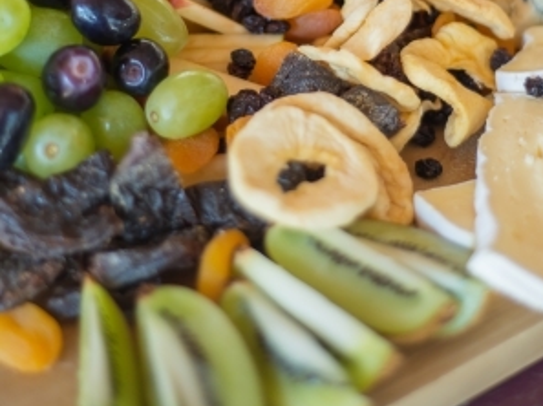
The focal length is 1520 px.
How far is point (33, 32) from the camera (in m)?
0.48
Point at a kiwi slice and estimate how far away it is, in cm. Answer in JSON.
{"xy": [362, 280], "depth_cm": 44.0}
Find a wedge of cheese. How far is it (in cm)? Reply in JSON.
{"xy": [525, 200], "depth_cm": 45.8}
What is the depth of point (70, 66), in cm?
46.3
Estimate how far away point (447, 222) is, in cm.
45.5
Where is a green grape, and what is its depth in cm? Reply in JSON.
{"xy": [185, 105], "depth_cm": 47.2}
